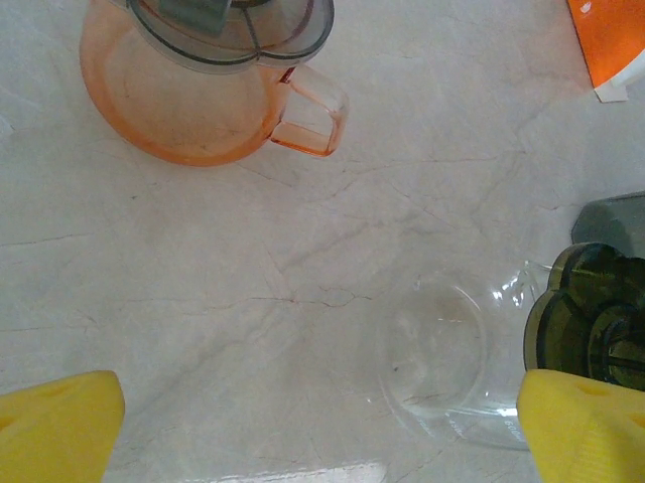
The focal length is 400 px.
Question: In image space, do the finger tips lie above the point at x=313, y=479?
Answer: yes

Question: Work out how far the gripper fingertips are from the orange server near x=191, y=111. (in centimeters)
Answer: 17.9 centimeters

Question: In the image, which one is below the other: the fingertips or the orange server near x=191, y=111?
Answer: the fingertips

